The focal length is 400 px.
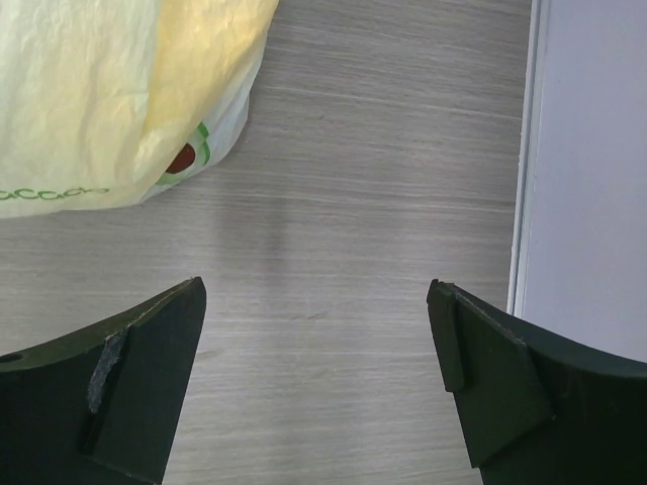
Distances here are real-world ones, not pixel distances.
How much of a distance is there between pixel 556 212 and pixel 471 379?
0.351 m

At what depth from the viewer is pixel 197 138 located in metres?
0.239

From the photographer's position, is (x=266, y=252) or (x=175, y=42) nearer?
(x=175, y=42)

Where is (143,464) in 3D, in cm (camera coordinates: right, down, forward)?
(-4.7, 5.7, 10.0)

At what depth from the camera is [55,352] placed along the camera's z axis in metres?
0.077

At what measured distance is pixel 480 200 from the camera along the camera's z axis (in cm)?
37.2

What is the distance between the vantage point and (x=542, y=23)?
0.385 meters

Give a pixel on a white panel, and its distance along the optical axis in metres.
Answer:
(585, 172), 0.369 metres

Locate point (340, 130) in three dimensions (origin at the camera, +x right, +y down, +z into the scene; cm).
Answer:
(1.3, -9.5, 33.9)

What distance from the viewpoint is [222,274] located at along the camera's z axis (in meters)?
0.324

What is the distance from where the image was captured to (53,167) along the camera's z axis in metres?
0.169

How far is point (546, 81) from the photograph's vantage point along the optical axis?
1.322 feet

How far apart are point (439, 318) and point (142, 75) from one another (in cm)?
14.8

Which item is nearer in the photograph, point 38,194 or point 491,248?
point 38,194

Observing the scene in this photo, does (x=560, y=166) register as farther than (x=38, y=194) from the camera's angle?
Yes

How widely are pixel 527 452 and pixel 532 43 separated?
0.408 metres

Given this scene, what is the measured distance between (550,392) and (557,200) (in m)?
0.383

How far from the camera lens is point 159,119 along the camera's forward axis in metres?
0.182
